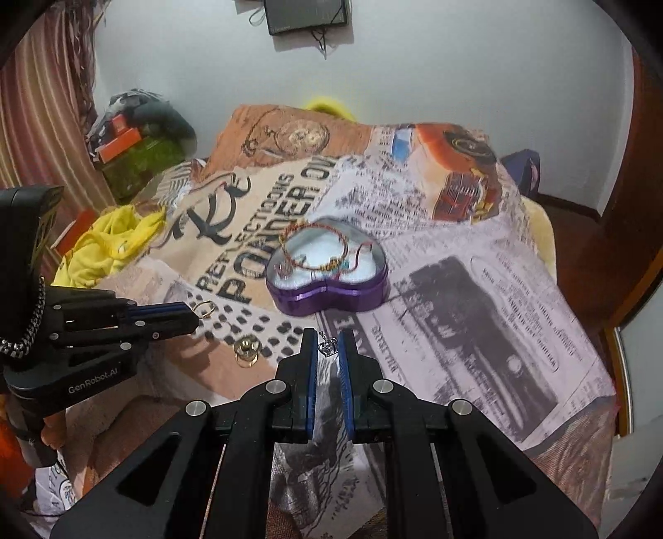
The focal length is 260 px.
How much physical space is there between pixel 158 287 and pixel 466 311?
0.28m

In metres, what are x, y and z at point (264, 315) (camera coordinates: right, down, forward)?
(-0.051, 0.036, 0.217)

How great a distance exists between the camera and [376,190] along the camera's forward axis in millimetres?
322

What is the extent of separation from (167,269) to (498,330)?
0.32 metres

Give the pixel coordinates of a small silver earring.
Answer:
(328, 345)

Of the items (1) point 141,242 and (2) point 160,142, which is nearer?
(1) point 141,242

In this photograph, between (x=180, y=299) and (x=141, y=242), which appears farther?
(x=141, y=242)

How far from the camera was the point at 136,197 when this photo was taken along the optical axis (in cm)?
94.1

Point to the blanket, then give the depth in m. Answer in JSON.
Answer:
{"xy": [477, 290], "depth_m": 0.193}

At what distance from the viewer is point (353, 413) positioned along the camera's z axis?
70 mm

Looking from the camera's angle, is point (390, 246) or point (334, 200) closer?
point (390, 246)

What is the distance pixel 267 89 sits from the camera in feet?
3.75

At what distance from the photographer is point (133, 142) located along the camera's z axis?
1.04 m

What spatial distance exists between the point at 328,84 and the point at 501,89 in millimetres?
944

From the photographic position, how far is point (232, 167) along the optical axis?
525 millimetres

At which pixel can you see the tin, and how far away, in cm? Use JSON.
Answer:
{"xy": [327, 286], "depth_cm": 19.6}

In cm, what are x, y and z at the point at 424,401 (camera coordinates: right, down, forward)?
(3.3, 4.1, 7.1)

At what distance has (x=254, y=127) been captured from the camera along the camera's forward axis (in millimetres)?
566

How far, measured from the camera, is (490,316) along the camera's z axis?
172mm

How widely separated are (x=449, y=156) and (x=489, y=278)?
0.43 meters
